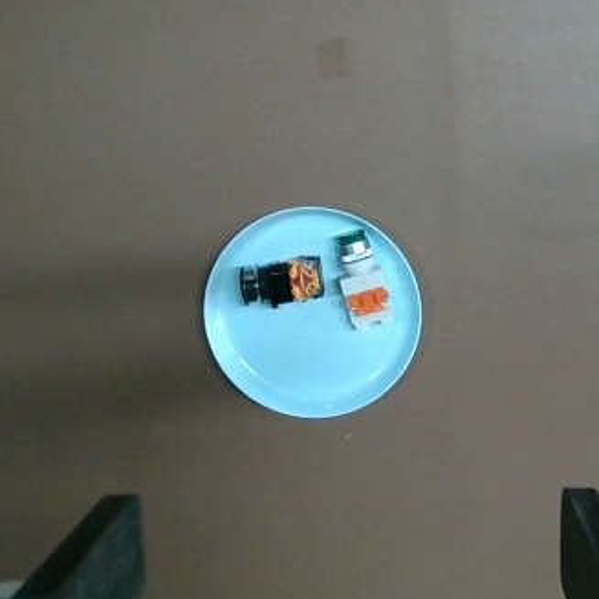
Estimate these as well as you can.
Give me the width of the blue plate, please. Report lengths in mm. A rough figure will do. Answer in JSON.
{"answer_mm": 184}
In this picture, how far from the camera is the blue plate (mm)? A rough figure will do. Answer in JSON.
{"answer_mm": 620}
